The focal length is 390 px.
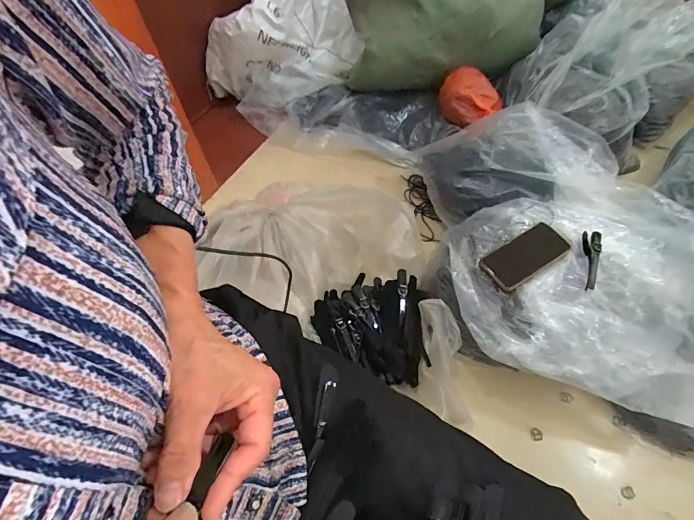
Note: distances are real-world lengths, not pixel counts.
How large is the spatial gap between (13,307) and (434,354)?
0.630 meters

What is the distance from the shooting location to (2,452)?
5.35 inches

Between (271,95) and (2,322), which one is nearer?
(2,322)

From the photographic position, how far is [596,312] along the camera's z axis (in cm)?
62.1

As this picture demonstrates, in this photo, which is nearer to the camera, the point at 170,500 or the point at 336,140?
the point at 170,500

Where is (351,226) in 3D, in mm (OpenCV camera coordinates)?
(15, -75, 883)

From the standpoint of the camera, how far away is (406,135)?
1.099 meters

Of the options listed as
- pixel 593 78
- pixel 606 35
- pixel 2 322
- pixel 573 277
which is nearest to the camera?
pixel 2 322

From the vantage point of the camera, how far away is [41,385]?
142 millimetres

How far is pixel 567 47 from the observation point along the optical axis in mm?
1202

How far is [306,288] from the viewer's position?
758 mm

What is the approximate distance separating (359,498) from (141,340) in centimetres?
24.7

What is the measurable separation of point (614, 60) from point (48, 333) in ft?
4.707

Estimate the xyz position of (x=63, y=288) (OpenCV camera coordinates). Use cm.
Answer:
(-10.0, 1.1, 14.7)

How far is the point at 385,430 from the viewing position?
0.353 meters

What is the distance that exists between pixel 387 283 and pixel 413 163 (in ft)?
1.394

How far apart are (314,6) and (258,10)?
0.697ft

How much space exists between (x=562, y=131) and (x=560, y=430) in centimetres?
68.8

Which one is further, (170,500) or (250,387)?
(250,387)

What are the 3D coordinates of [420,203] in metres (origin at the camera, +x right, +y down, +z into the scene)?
(0.204, -0.154, 1.050)

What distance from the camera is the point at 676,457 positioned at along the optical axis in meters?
0.640

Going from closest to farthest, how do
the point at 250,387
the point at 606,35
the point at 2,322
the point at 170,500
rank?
the point at 2,322 → the point at 170,500 → the point at 250,387 → the point at 606,35

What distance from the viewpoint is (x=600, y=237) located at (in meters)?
0.741
